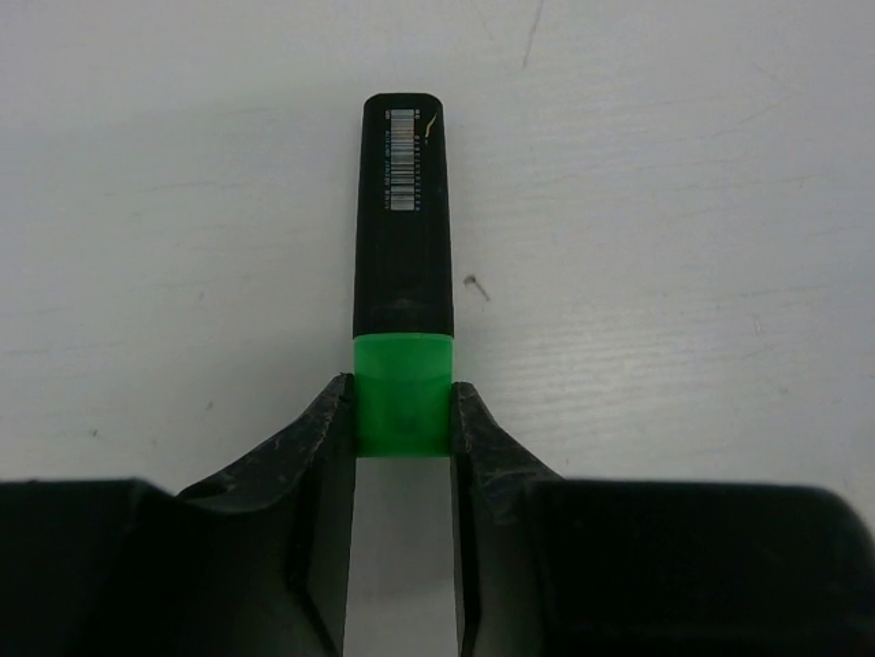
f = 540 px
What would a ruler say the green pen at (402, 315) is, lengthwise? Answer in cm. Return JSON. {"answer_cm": 10.4}
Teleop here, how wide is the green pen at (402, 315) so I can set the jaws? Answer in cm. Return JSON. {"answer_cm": 2.6}
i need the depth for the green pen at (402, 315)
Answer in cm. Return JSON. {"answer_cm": 14.2}
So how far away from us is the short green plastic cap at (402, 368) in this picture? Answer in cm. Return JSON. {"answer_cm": 13.9}
